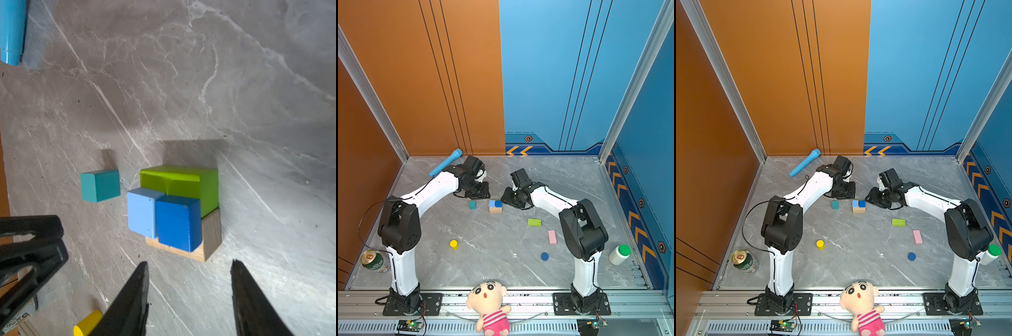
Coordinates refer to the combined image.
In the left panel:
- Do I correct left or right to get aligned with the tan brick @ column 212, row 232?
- Right, I think.
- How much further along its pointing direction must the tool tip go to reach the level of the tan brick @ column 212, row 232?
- About 0.05 meters, forward only.
